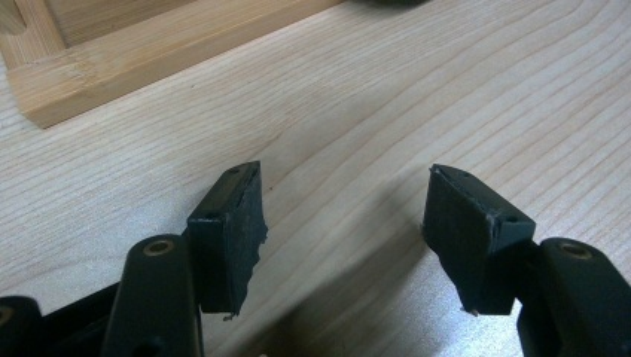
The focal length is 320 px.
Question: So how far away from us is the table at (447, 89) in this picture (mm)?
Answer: I'd say 132 mm.

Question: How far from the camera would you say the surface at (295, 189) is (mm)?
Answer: The camera is 113 mm from the surface at (295, 189).

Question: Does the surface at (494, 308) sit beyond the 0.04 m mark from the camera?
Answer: yes

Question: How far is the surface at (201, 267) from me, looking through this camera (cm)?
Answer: Depth: 6.8 cm.

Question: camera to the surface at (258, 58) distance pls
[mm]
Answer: Maybe 134 mm.

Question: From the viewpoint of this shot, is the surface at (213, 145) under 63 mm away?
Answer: no

